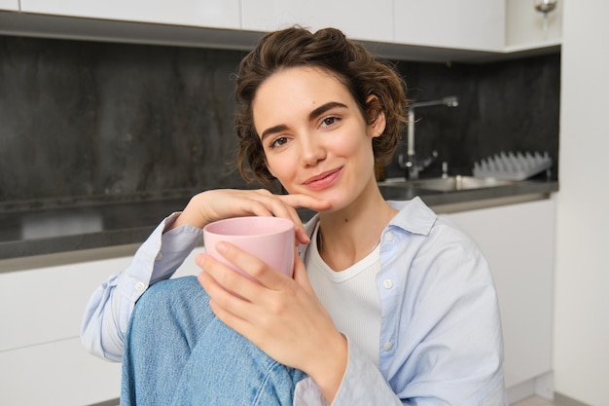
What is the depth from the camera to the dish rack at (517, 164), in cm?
244.2
